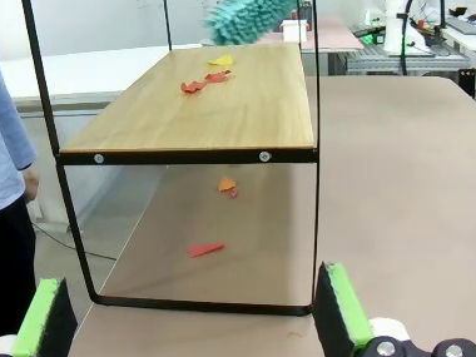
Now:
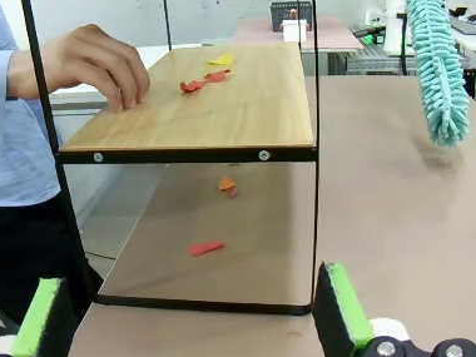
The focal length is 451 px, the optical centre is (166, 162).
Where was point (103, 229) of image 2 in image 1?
[103, 230]
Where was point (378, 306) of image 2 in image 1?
[378, 306]
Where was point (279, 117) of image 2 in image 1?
[280, 118]
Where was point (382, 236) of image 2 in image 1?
[382, 236]
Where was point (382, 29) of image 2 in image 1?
[382, 29]
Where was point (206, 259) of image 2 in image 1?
[206, 260]
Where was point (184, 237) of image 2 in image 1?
[185, 238]
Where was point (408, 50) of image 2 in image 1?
[408, 50]
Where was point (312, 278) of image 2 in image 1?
[312, 279]
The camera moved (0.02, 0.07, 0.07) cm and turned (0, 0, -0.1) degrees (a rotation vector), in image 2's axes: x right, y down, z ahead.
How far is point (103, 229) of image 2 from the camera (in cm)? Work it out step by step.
In image 1: (103, 230)
Lens distortion: small
Without the rotation = (103, 230) rotated by (0, 0, 0.1) degrees = (103, 230)
Disparity in y = 230 - 229 = 1 px, too small to triangulate
Depth by eye ~ 209.0 cm
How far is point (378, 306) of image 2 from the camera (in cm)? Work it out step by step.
In image 1: (378, 306)
Lens distortion: too large to triangulate
Depth by eye ~ 35.9 cm
